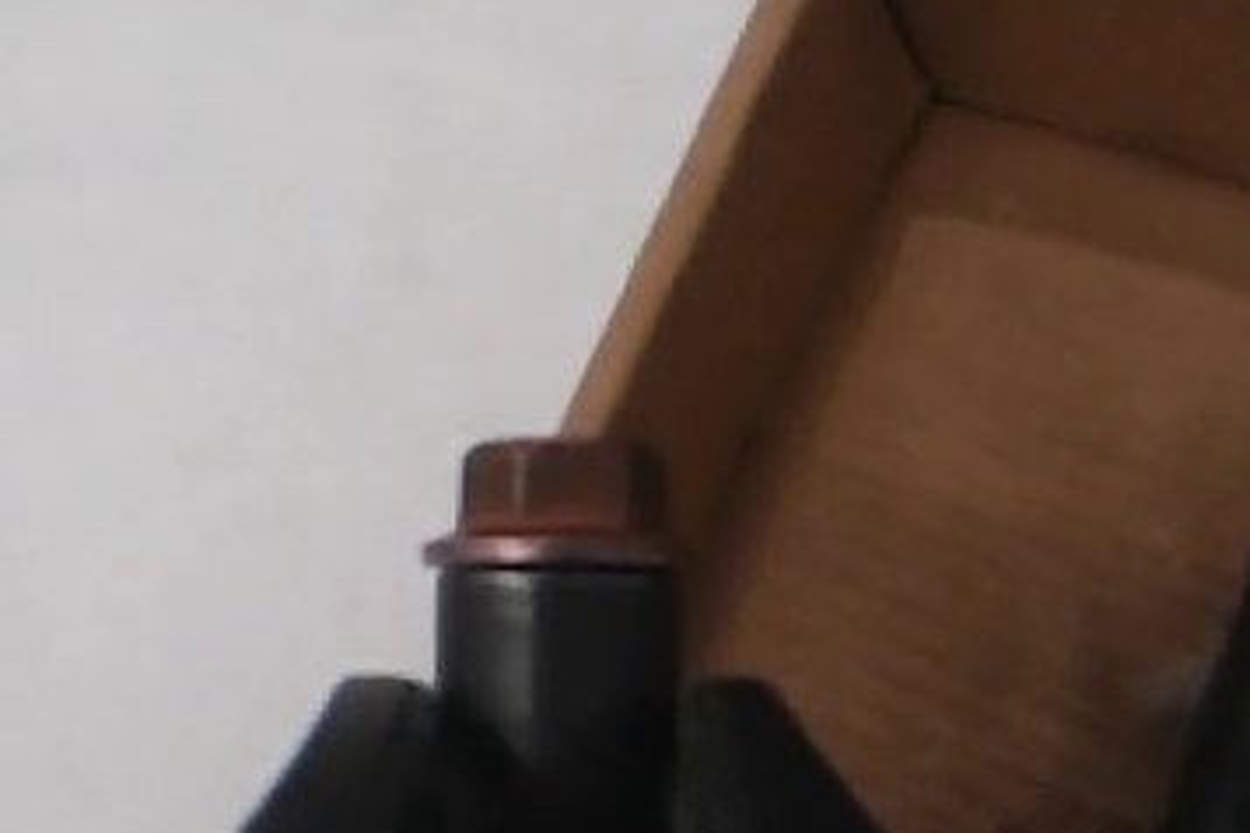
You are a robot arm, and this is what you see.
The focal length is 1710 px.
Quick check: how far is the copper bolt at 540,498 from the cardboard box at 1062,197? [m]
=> 0.122
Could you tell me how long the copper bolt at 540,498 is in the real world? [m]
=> 0.013
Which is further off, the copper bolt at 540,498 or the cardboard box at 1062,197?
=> cardboard box
